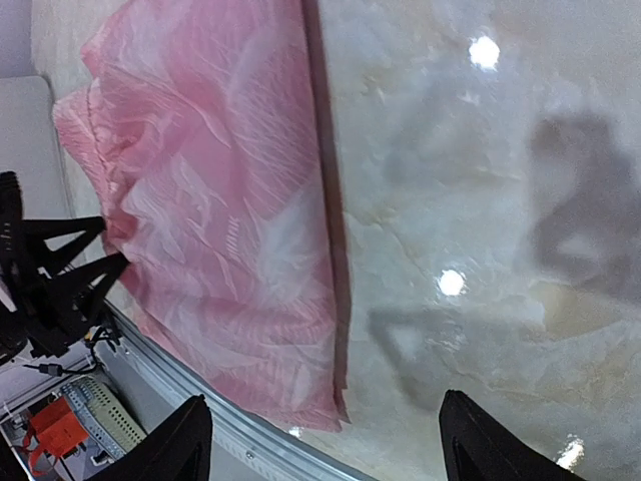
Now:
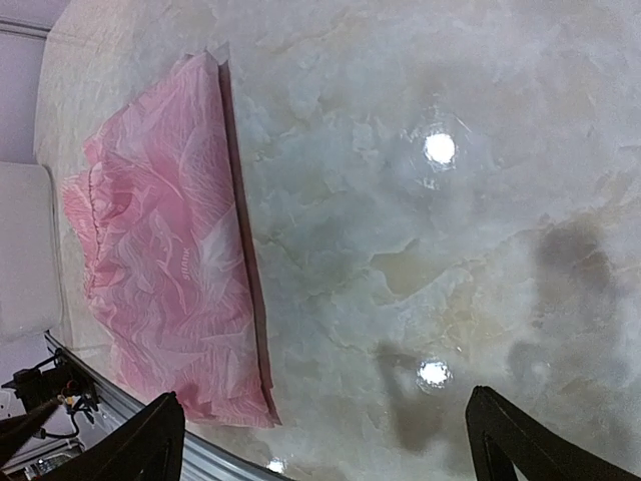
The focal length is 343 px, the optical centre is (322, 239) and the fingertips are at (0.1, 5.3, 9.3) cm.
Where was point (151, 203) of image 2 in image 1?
[174, 138]
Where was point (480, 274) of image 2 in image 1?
out of view
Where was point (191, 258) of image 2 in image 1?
[244, 237]
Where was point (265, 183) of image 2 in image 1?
[376, 133]
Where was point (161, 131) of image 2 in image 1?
[192, 35]
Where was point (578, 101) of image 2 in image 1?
out of view
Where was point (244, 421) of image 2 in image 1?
[308, 426]
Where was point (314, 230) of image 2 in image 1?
[454, 225]
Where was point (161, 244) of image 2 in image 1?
[193, 200]
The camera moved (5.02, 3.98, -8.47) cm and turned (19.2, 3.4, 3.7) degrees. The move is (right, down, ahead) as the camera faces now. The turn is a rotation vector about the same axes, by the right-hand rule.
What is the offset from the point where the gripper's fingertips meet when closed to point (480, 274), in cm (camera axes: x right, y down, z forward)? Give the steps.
Same point in image 1: out of view, so can't triangulate
Depth by eye ≈ 16.5 cm
Right of the camera ≈ 8.2 cm
Down from the camera ≈ 1.8 cm
Offset = (right, down, depth) - fingertips = (8.2, 1.8, 16.5) - (0.1, 5.3, 9.3) = (8.1, -3.5, 7.2) cm
If I closed now, would that point be between the fingertips? no
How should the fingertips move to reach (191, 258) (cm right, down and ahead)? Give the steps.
Same point in image 1: (244, 237)
Lens distortion: small
With the camera's turn undone = (244, 237) rotated by (-19.2, -3.4, -3.7) degrees = (221, 363)
Parallax in y = 363 - 258 = 105 px
Pixels from centre = 363 - 239 = 124 px
Depth = (focal length × move down - pixels from centre × move ahead) / parallax = (343 × 3.98 - 124 × (-8.47)) / 105 = (1365.14 - (-1050.28)) / 105 = 2415.42 / 105 = 23.0 cm
Right of the camera ≈ -9.2 cm
Down from the camera ≈ 1.3 cm
Offset = (right, down, depth) - fingertips = (-9.2, 1.3, 23.0) - (0.1, 5.3, 9.3) = (-9.3, -4.0, 13.7) cm
If I closed now, would that point be between the fingertips? no
